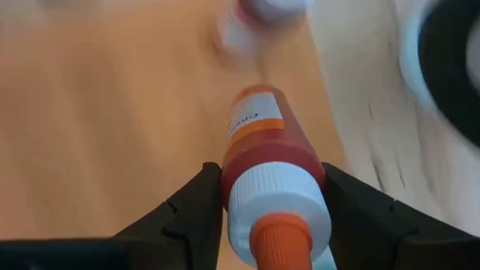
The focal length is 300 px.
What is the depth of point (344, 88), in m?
0.24
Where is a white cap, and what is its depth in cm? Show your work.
Location: (275, 188)
Endpoints: (228, 218), (326, 207)
Apparent size = √((326 - 228)² + (218 - 207)²) = 99 px
Real size ≈ 2.5 cm
Depth = focal length × real size / apparent size = 300 × 2.5 / 99 = 7.6 cm
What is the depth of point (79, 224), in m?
0.20
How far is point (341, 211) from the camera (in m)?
0.08
